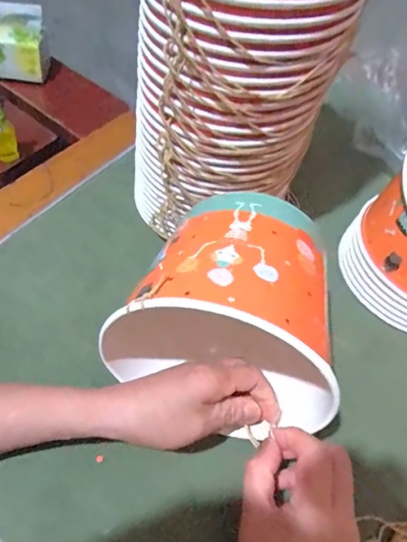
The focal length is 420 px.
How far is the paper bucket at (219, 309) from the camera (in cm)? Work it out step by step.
Edge pixels: (98, 341), (330, 341)
Real span ≈ 17.6 cm
Span in the image = 330 − 98 = 232 px
Distance = focal length × real span ÷ span in the image = 420 × 17.6 ÷ 232 = 31.9 cm
